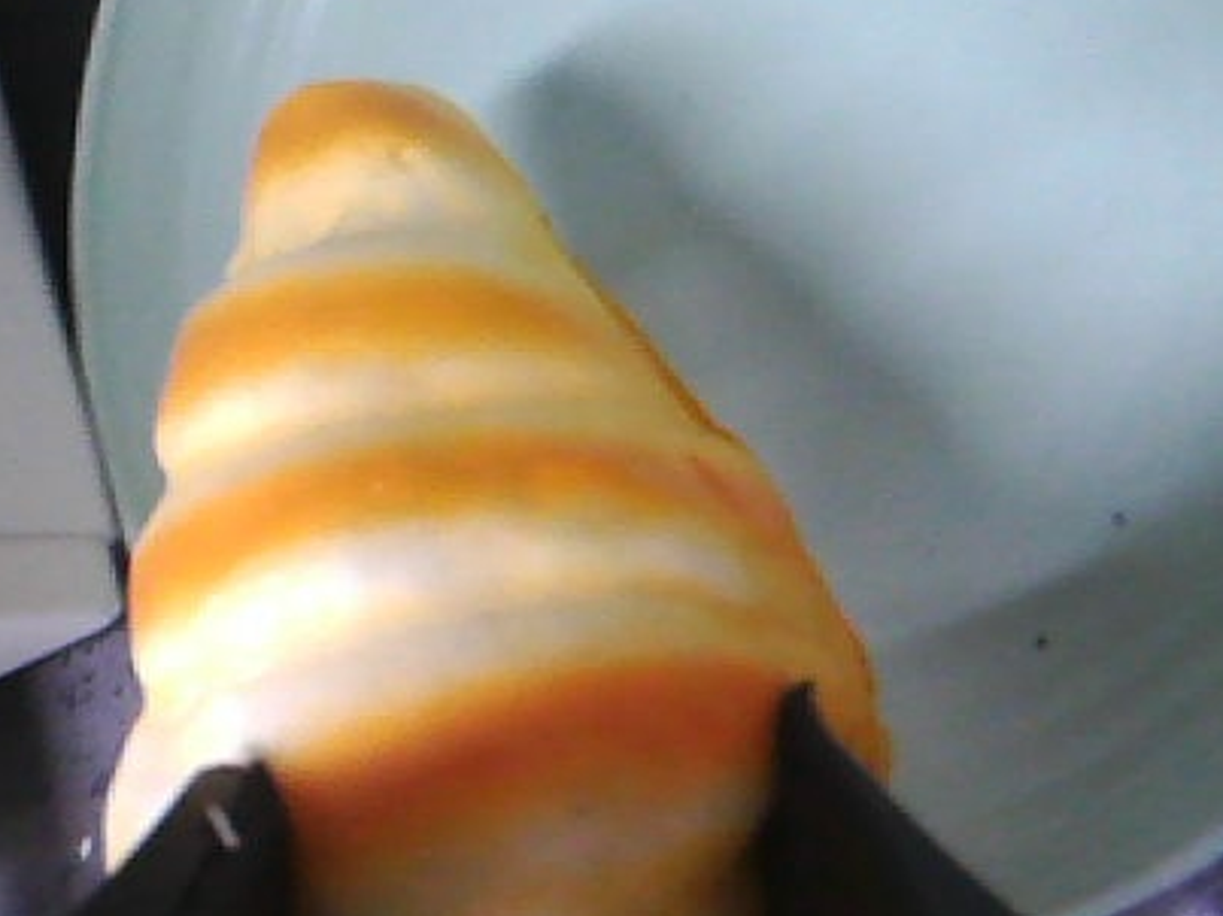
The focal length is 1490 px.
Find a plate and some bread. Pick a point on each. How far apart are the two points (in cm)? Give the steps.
Plate: at (1012, 119), depth ≈ 17.8 cm
Bread: at (465, 571), depth ≈ 10.3 cm
Offset across the image ≈ 8.0 cm
Depth offset = 17.8 - 10.3 = 7.5 cm
Distance = sqrt(offset across the image^2 + depth offset^2) = sqrt(8.0^2 + 7.5^2) = 11.0 cm
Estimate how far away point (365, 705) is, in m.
0.100
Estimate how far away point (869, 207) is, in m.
0.189
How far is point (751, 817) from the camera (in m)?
0.104
